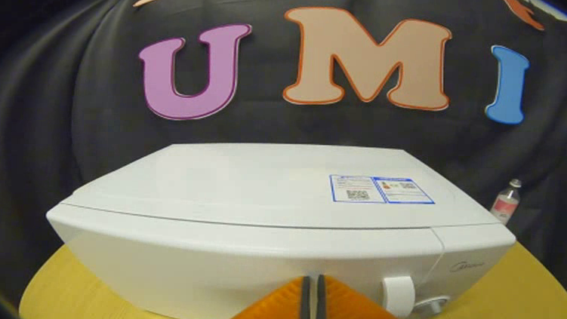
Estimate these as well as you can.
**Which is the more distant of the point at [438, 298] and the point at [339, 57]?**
the point at [339, 57]

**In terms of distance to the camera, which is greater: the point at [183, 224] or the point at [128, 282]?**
the point at [128, 282]

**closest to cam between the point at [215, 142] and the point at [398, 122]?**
the point at [398, 122]

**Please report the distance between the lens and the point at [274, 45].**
0.451 m

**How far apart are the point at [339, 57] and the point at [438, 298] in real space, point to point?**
0.474 m

